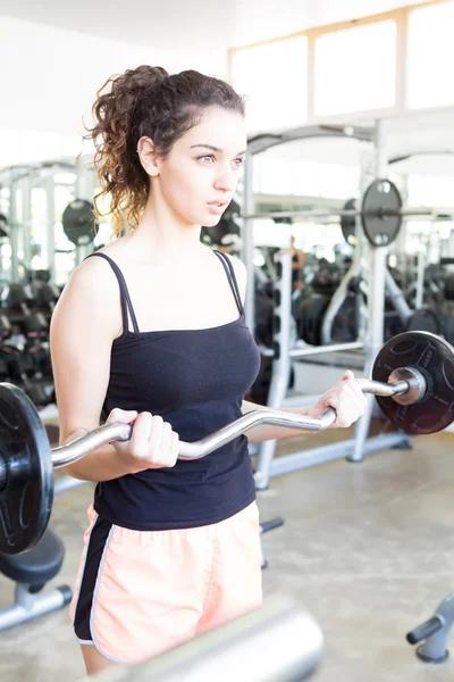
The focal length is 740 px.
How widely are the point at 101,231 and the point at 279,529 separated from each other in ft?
11.3

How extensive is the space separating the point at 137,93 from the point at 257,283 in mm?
3693

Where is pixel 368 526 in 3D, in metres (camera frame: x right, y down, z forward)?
(0.56, 0.73, 2.92)

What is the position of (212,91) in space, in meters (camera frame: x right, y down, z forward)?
(-0.02, -0.33, 0.97)

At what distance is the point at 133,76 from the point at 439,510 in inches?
101

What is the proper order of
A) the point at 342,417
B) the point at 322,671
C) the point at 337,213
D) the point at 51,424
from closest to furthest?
the point at 342,417 → the point at 322,671 → the point at 337,213 → the point at 51,424

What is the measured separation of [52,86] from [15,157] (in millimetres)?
672

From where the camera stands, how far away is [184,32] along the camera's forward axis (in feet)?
20.6

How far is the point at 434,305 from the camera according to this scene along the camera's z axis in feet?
15.9

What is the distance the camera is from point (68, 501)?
319 cm

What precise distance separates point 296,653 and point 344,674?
1650 millimetres

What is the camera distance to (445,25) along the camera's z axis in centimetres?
527

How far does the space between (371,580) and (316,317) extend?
2.04 meters

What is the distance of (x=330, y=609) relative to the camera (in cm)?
223

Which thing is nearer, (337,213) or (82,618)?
(82,618)

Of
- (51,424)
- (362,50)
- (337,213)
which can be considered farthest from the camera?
(362,50)

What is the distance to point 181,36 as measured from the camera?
6.41 meters

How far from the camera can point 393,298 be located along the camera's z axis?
14.2 feet

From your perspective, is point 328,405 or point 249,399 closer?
point 328,405

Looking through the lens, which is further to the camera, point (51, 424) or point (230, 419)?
point (51, 424)

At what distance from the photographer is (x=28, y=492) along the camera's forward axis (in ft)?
1.99

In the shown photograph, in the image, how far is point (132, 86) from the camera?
1.01m

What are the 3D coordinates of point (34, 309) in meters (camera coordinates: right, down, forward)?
(-1.19, -0.19, 4.58)
